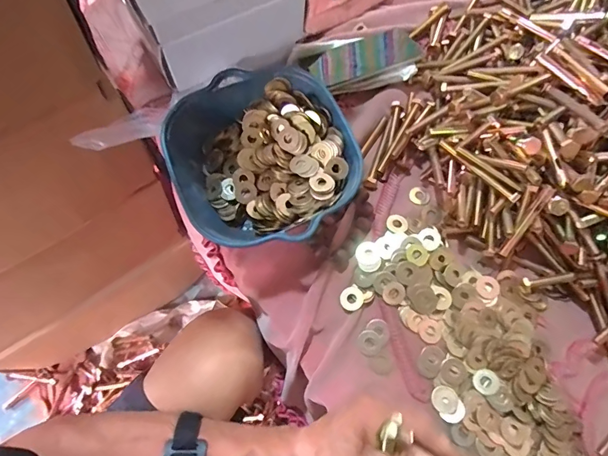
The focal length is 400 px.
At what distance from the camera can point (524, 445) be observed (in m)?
0.386

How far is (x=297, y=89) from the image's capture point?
462 millimetres

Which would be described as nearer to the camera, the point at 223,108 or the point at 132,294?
the point at 223,108

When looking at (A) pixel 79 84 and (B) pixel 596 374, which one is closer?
(A) pixel 79 84

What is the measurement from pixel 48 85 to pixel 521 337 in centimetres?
49.8

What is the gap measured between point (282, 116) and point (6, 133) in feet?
0.838

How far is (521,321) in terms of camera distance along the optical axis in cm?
42.3

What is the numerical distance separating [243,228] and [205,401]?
183 millimetres

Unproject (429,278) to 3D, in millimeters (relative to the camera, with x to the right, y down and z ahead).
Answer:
(136, 55, 437)

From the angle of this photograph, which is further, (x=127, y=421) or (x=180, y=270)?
(x=180, y=270)

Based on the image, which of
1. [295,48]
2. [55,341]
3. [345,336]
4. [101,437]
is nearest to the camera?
[101,437]

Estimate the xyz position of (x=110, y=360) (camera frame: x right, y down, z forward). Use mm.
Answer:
(-387, 264, 808)

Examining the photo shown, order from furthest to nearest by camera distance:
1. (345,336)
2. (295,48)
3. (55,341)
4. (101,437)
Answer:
(55,341) → (295,48) → (345,336) → (101,437)

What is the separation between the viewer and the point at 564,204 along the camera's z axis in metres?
0.401

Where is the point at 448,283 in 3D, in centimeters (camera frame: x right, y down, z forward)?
(15.6, 6.0, 43.7)

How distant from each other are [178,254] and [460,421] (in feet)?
1.815

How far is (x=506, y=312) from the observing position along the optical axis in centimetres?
42.6

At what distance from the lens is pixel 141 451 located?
342 millimetres

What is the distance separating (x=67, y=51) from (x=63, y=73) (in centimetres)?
2.2

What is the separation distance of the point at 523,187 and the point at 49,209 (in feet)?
1.711

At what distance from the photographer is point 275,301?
1.439 ft

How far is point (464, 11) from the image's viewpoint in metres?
0.580

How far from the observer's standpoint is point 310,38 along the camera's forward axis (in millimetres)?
555
